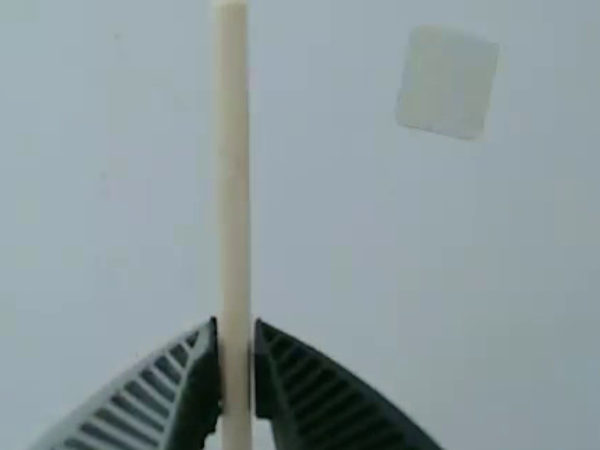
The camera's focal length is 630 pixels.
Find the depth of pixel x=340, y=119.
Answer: 33.4 cm
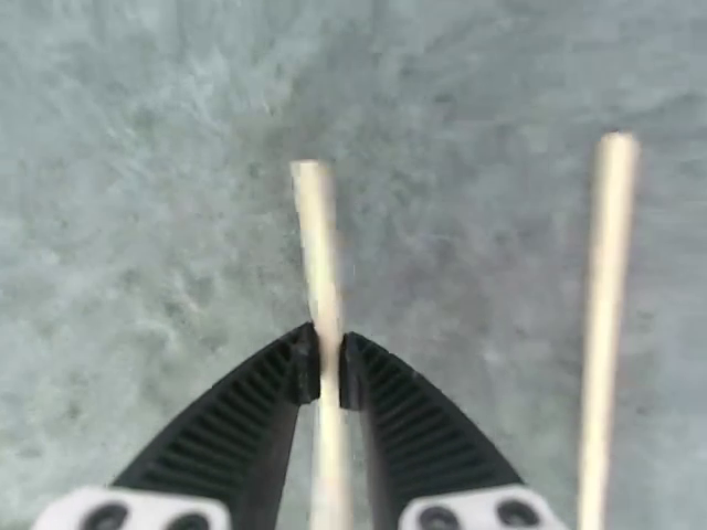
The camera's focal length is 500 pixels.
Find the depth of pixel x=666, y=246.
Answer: 12.6 cm
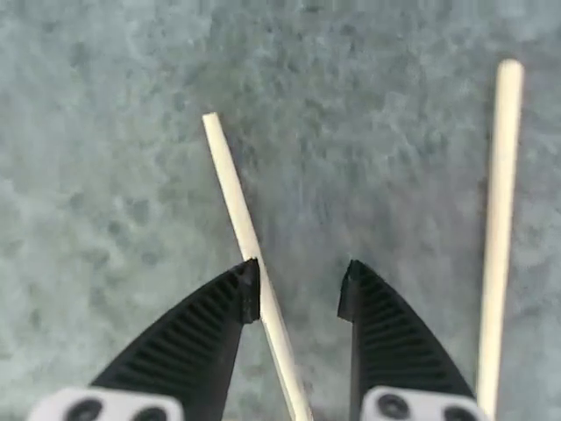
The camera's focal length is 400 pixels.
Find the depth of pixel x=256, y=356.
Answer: 14.3 cm
